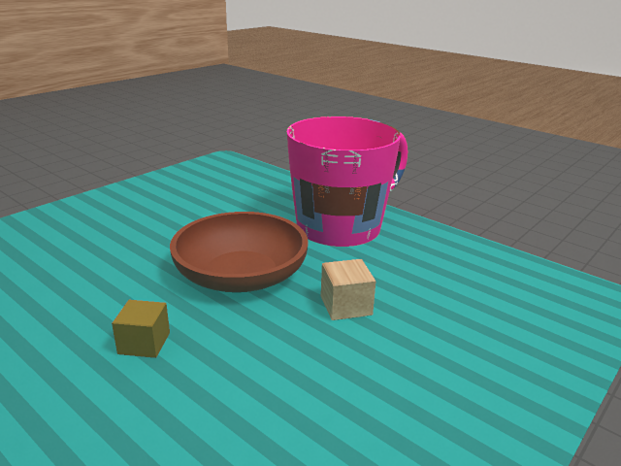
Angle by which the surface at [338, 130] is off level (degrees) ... 86
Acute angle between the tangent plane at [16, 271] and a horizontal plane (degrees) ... 0
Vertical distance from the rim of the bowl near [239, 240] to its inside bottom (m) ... 0.021
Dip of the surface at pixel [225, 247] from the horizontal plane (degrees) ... 27
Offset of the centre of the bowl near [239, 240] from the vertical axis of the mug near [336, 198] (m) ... 0.099
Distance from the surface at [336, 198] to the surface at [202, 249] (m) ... 0.100
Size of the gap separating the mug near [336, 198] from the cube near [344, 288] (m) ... 0.057
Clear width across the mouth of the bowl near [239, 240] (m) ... 0.082
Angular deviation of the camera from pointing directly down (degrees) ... 62
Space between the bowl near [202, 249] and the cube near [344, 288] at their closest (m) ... 0.016
